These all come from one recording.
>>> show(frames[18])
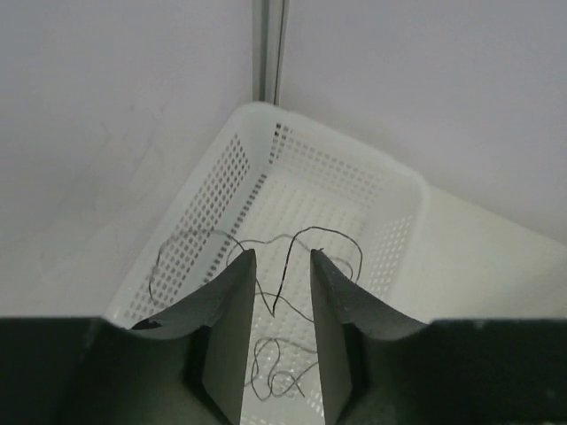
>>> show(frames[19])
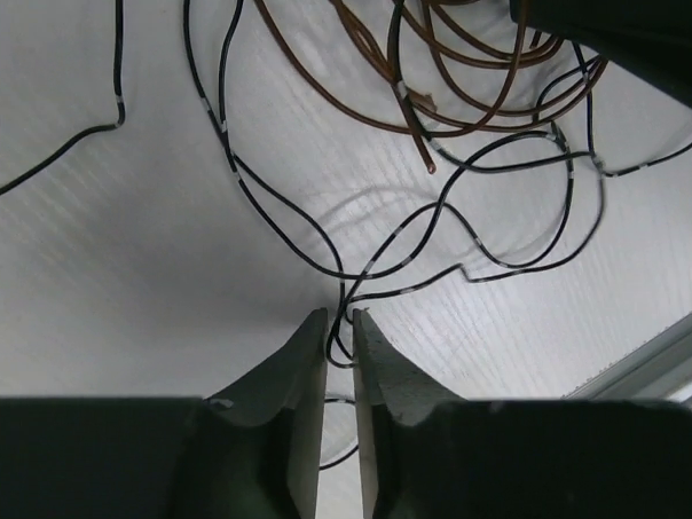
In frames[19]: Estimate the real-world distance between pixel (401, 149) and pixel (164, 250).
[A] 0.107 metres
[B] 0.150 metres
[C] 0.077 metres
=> C
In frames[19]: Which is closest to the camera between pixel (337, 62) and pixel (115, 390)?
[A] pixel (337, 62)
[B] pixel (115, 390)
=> A
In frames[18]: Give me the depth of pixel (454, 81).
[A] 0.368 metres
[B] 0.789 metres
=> A
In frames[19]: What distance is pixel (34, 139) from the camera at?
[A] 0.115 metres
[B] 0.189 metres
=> A
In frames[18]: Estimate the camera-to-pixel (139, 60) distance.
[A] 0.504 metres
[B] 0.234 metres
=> B
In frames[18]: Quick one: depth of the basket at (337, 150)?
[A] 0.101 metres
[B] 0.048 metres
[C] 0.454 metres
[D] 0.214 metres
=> C
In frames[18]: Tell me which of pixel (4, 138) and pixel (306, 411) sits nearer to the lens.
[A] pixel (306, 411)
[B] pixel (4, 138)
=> B
